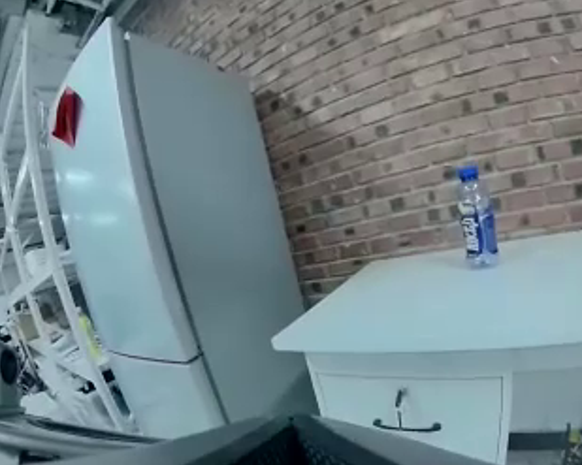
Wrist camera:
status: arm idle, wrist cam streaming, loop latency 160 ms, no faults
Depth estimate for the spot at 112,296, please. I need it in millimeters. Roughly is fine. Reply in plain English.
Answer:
Maybe 693 mm.
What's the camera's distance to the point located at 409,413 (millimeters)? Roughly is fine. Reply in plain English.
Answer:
The point located at 409,413 sits about 373 mm away.
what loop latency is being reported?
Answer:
160 ms
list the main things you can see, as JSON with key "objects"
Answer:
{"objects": ["fridge", "white desk", "plastic bottle", "brick wall", "white shelving rack", "key", "drawer handle"]}
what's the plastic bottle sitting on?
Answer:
the white desk
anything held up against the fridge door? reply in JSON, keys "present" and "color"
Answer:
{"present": true, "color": "red"}
